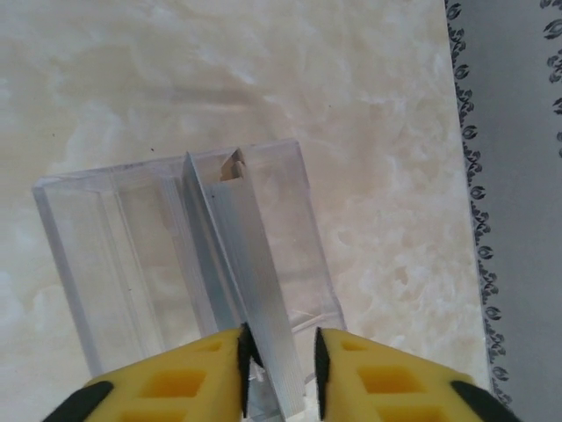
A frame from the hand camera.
What's the z-distance of point (188, 304) from the camera? Give it in meters. No need to be exact.
0.18 m
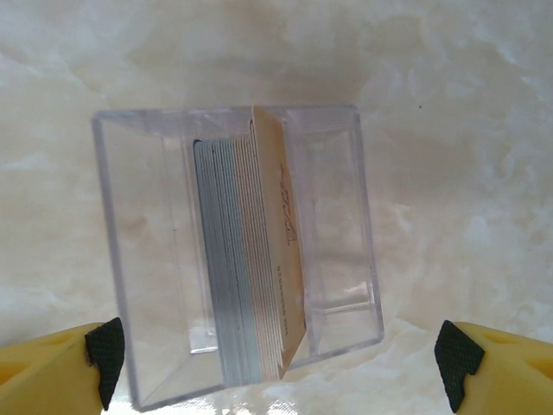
What's the z-distance of point (237, 113) from the camera? Give it in meters. No need to be exact.
0.18 m
